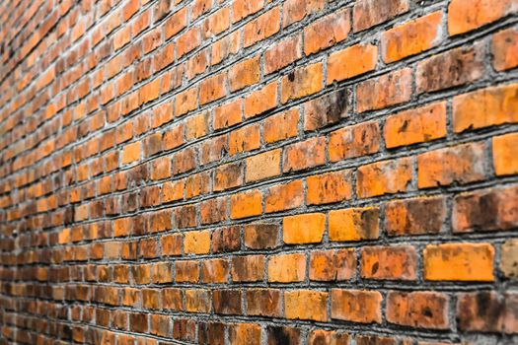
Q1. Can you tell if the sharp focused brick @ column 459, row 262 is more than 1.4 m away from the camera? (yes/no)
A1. yes

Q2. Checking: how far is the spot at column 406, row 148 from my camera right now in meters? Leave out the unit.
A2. 2.44

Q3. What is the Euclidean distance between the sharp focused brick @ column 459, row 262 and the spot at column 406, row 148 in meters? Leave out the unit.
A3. 0.32

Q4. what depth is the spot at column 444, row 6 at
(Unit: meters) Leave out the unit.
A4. 2.37

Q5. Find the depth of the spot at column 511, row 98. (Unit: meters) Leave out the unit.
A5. 2.20

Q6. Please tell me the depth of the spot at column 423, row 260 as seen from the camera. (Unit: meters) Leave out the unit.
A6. 2.36

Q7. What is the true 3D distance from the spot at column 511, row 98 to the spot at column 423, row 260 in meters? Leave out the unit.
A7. 0.43

